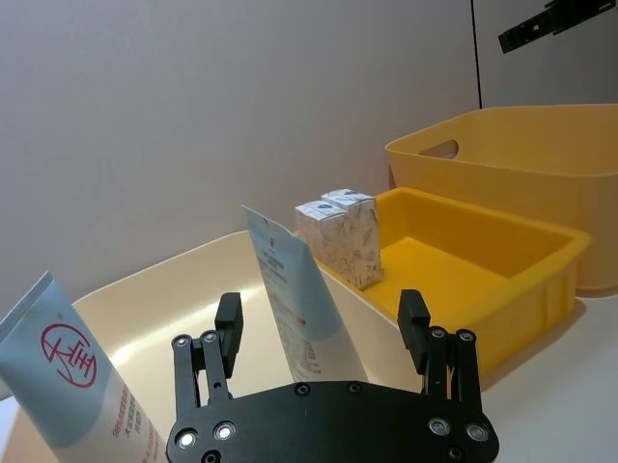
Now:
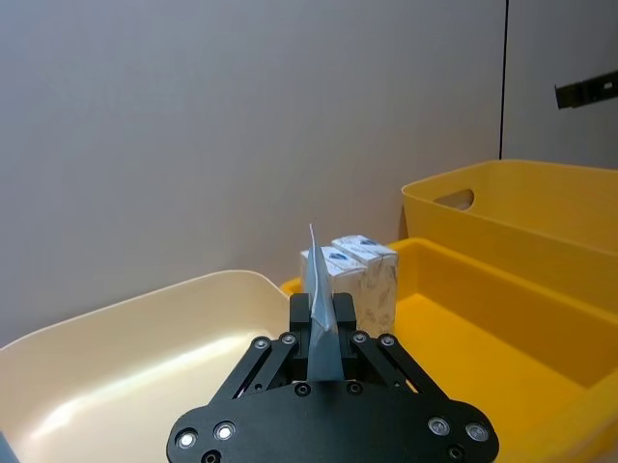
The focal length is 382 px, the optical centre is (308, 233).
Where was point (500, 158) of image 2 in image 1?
[481, 107]
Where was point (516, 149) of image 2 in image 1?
[496, 97]
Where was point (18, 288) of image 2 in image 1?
[74, 259]
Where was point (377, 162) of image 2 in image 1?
[359, 124]
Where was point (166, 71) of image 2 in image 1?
[165, 69]
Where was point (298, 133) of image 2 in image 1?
[284, 107]
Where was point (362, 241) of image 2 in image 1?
[346, 192]
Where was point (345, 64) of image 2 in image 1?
[318, 40]
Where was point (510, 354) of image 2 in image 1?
[482, 275]
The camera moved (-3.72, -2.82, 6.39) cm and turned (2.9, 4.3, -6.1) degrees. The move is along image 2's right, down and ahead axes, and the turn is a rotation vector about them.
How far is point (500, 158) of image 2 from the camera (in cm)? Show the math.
Match in image 1: (481, 107)
Lens distortion: small
Without the rotation = (481, 107) rotated by (-2.9, -4.3, 6.1) degrees = (456, 148)
Parallax in x = 456 - 500 = -44 px
Pixels from centre = 456 - 308 = 148 px
Depth = (focal length * move right - pixels from centre * move ahead) / parallax = (382 * (-3.72) - 148 * 6.39) / (-44) = (-1421.04 - 945.72) / (-44) = -2366.76 / (-44) = 53.8 cm
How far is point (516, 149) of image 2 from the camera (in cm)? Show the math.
Match in image 1: (496, 97)
Lens distortion: small
Without the rotation = (496, 97) rotated by (-2.9, -4.3, 6.1) degrees = (471, 141)
Parallax in x = 471 - 516 = -45 px
Pixels from centre = 471 - 308 = 163 px
Depth = (focal length * move right - pixels from centre * move ahead) / parallax = (382 * (-3.72) - 163 * 6.39) / (-45) = (-1421.04 - 1041.57) / (-45) = -2462.61 / (-45) = 54.7 cm
